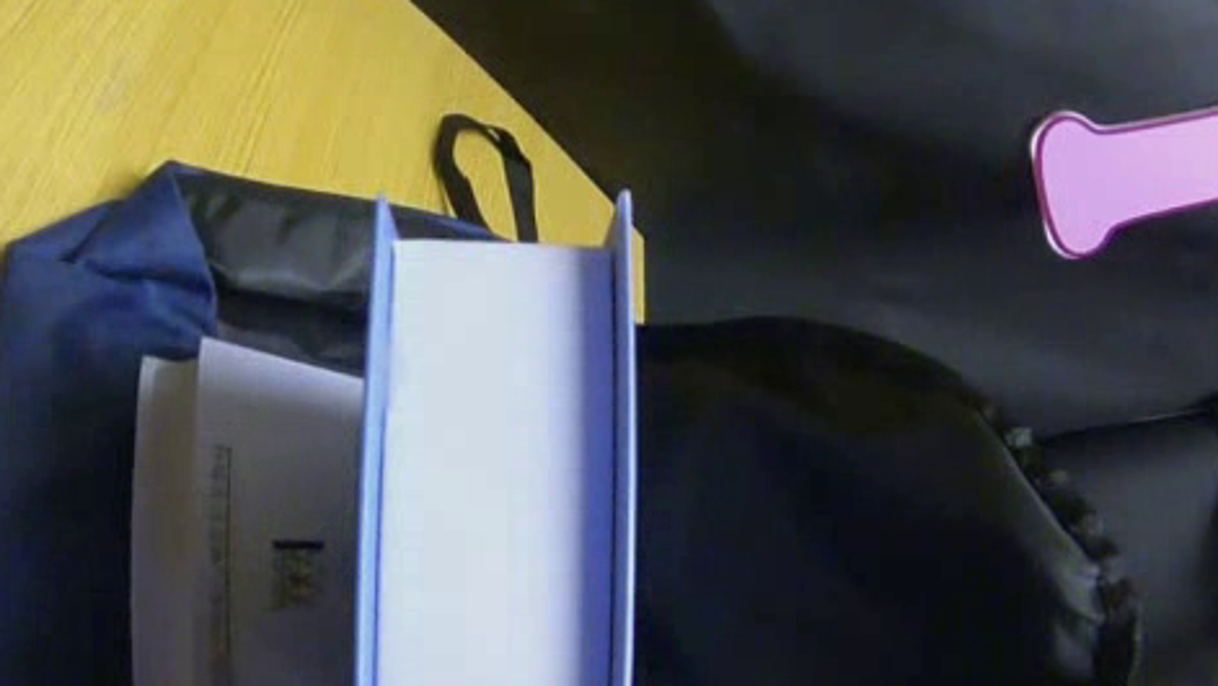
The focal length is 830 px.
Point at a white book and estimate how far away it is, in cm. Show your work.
Location: (500, 322)
Opposite edges: (357, 672), (629, 676)
Span in the image = √((629 − 357)² + (676 − 672)²) = 272 px
Actual span ≈ 4.0 cm
Distance from the camera = focal length × actual span ÷ span in the image = 830 × 4.0 ÷ 272 = 12.2 cm
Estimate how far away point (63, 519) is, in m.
0.243
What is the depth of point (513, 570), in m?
0.119
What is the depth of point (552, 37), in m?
0.485
